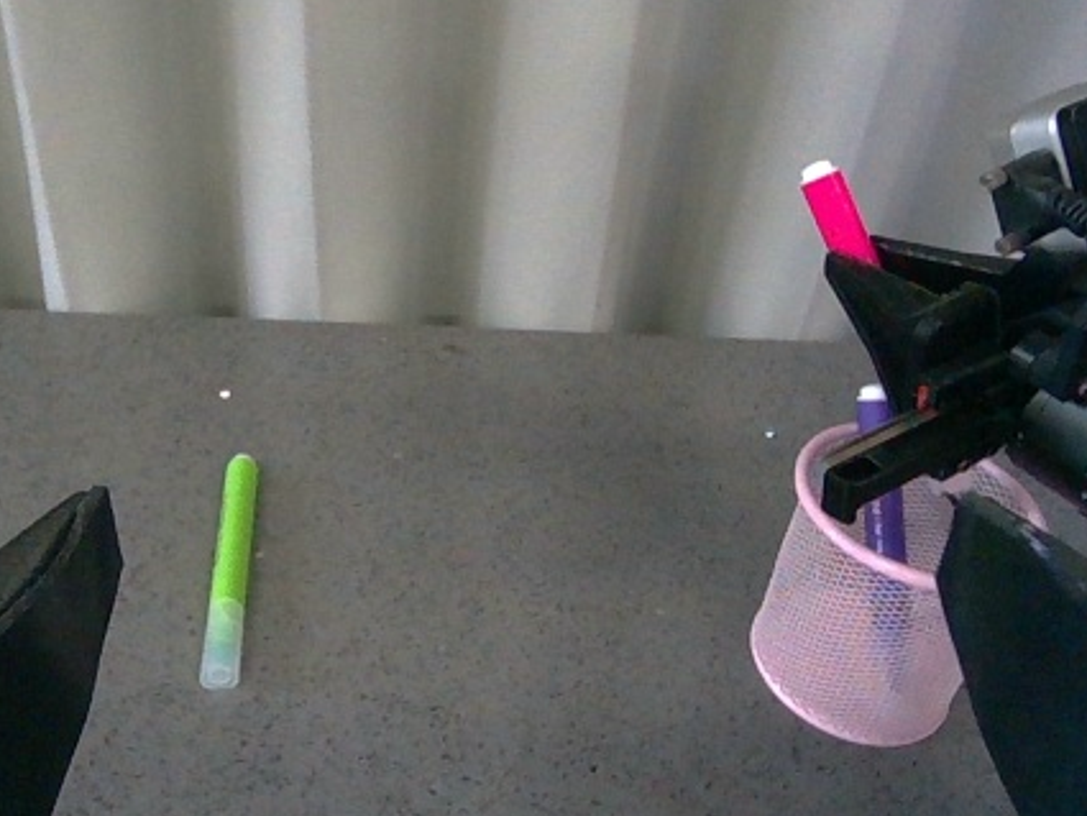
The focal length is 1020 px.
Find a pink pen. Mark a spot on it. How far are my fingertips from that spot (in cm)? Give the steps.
Where the fingertips would meet: at (515, 533), depth ≈ 10.2 cm
Pink pen: at (827, 195), depth ≈ 30.4 cm
Ahead = object depth − fingertip depth = 30.4 − 10.2 = 20.2 cm
Right of the fingertips ≈ 11.1 cm
Down from the fingertips ≈ -5.8 cm
Total distance = √(ahead² + right² + down²) = √(20.2² + 11.1² + (-5.8)²) = 23.8 cm
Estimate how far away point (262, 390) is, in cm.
59.2
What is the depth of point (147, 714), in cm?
40.2
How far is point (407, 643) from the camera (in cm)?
43.9
